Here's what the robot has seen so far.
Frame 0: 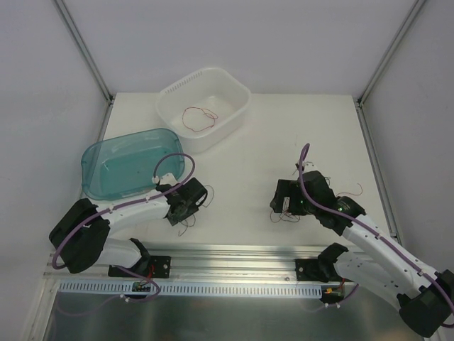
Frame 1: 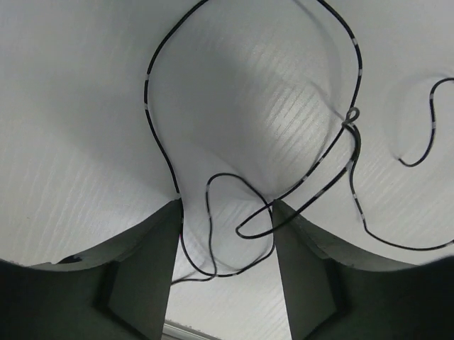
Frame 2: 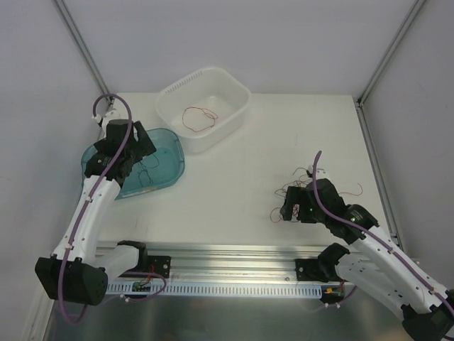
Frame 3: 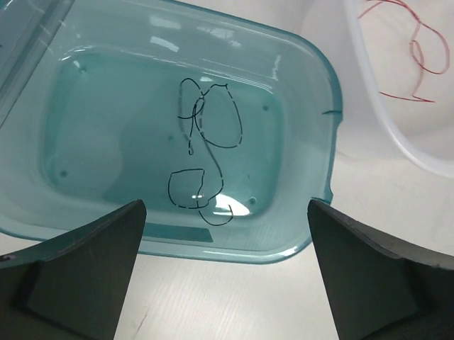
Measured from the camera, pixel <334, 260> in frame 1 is 7.1 centimeters away.
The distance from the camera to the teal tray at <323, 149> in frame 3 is 31.6 centimeters.
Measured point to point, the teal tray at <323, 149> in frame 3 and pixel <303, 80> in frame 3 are 8.6 centimeters apart.
